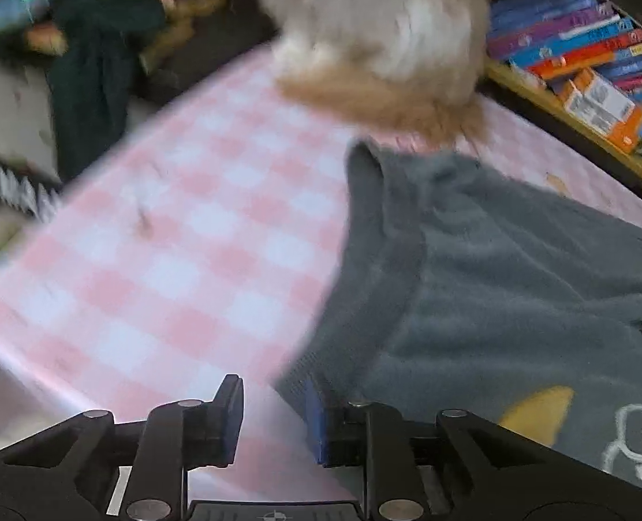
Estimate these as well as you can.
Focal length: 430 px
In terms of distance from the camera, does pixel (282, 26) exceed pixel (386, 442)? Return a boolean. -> True
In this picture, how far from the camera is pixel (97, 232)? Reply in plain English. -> Around 23.7 cm.
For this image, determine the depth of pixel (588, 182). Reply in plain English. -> The camera is 51.1 cm from pixel (588, 182).
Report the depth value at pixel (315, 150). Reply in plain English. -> The camera is 35.3 cm from pixel (315, 150).
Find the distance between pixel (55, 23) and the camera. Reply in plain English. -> 33.6 cm or so.
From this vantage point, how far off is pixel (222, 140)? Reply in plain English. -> Depth: 32.8 cm.
